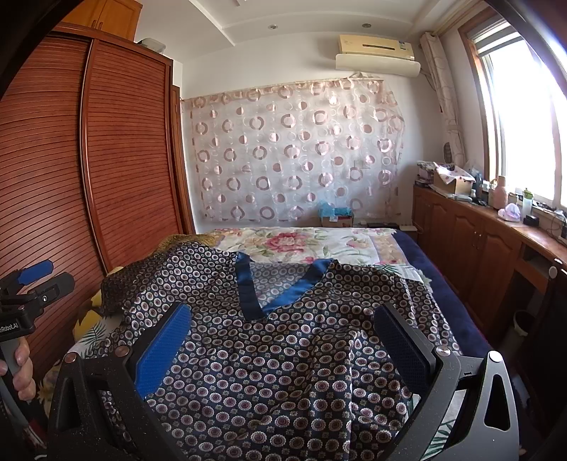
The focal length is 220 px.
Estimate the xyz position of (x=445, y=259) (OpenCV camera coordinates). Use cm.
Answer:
(128.0, 12.6, 138.4)

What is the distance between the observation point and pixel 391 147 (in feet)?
5.84

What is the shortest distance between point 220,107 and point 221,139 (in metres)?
0.35

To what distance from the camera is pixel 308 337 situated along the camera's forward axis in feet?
0.95

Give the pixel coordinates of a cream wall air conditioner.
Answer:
(377, 55)

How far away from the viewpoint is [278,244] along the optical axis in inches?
51.88

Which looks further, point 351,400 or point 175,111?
point 175,111

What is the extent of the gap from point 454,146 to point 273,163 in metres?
1.78

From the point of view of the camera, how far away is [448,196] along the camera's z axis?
1293 mm

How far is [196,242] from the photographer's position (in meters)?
0.52

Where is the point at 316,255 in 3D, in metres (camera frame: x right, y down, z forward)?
(0.179, 0.067, 1.142)

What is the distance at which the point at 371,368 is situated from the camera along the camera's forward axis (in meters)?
0.22

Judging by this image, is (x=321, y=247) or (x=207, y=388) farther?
(x=321, y=247)

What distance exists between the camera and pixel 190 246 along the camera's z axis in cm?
49.4

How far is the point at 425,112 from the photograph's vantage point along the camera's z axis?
157.6 centimetres

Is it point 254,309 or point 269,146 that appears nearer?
point 254,309

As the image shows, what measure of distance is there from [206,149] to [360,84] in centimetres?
170.2

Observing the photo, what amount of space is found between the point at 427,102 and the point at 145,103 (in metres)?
2.43
